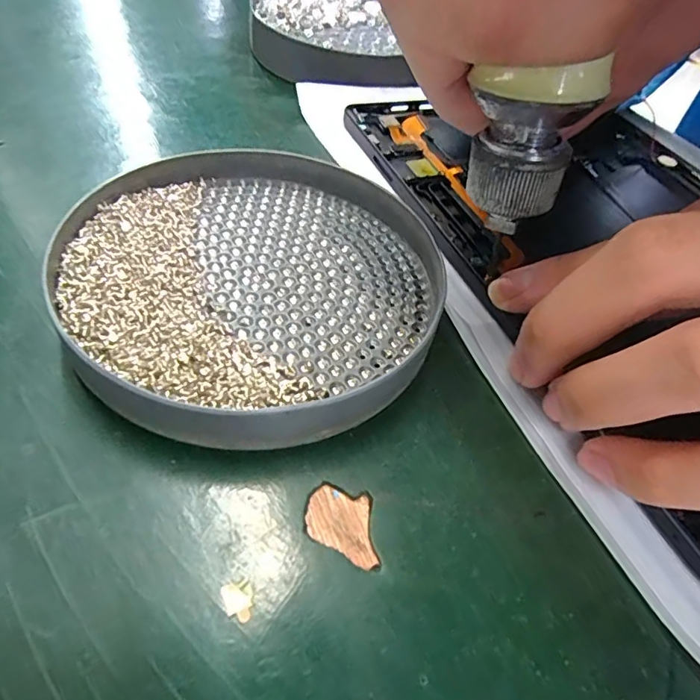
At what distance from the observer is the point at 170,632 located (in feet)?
0.338

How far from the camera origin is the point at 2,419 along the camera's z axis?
12.7 centimetres

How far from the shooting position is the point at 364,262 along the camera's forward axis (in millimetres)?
173

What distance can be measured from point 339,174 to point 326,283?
5.1cm

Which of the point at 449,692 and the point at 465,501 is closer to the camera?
the point at 449,692

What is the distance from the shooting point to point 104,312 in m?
0.138

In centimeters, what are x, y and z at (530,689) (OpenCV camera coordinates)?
(3.7, 7.0, 10.5)

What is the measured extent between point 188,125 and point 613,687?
25.1 cm

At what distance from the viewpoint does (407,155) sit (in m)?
0.231

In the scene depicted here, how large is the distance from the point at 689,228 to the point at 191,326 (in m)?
0.122

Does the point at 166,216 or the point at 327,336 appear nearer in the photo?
the point at 327,336

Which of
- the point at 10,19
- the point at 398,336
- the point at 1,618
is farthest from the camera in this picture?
the point at 10,19

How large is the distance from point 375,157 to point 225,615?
0.189 metres

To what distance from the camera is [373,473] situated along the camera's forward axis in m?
0.132

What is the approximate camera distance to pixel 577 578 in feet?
0.395

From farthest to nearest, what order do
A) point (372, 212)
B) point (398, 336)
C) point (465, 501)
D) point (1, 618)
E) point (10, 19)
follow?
point (10, 19)
point (372, 212)
point (398, 336)
point (465, 501)
point (1, 618)

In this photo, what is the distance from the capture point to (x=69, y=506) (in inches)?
4.55

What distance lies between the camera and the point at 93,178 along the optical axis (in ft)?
0.646

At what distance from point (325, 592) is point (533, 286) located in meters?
0.107

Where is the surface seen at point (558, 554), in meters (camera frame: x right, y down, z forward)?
(0.051, 0.050, 0.123)

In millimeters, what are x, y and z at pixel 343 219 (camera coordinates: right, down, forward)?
(-2, -48, 187)

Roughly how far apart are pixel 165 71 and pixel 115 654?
0.269 m

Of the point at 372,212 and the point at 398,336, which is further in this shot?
the point at 372,212
